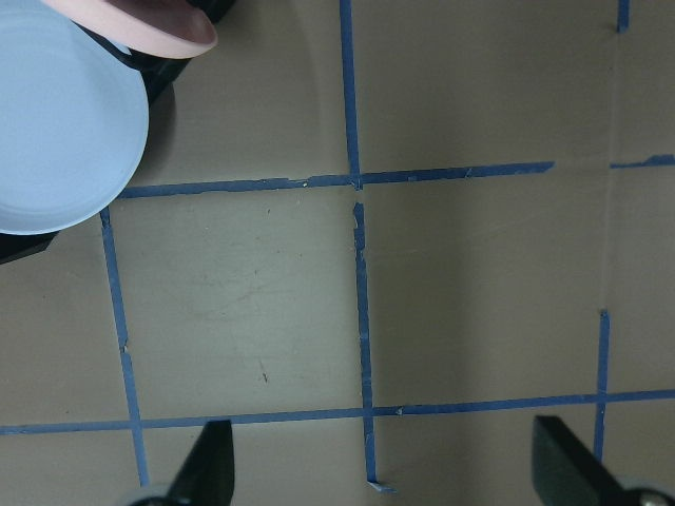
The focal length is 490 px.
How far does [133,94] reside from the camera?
40.8 cm

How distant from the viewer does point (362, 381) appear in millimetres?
497

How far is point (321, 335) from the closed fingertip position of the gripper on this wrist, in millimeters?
329

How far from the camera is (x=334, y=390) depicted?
1.636ft

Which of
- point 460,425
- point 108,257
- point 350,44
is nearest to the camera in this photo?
point 350,44

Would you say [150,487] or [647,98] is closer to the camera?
[647,98]

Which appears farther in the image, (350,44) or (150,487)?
(150,487)

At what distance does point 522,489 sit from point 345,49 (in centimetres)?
48.3

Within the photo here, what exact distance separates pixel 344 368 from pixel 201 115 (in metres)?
0.279

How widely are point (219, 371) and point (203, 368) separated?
0.017 meters

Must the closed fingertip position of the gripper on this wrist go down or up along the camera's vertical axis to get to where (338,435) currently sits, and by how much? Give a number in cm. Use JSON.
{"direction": "down", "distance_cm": 13.1}

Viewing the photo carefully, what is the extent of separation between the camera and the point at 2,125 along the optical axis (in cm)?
42.0

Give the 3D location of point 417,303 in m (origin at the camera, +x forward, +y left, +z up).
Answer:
(0.481, -0.076, -0.047)

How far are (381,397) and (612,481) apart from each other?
1.315ft

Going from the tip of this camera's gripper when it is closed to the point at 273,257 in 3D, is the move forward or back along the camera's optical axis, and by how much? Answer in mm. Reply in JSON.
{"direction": "forward", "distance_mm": 310}

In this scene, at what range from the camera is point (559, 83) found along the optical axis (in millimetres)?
439

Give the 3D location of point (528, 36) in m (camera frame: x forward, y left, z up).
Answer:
(0.431, -0.167, 0.193)

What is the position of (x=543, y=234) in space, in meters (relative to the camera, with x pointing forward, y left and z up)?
(0.467, -0.194, 0.020)

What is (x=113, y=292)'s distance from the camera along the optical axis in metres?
0.476

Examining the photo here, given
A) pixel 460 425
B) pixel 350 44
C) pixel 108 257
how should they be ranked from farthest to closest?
1. pixel 460 425
2. pixel 108 257
3. pixel 350 44

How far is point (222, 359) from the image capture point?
0.491 meters

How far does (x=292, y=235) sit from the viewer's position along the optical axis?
0.467m

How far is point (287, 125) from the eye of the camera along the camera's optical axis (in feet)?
1.463

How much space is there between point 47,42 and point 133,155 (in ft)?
0.394

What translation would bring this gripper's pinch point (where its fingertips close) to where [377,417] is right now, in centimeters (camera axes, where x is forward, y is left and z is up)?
(34.5, -2.6, -11.1)

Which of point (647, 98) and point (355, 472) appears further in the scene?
point (355, 472)

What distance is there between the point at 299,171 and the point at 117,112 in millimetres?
163
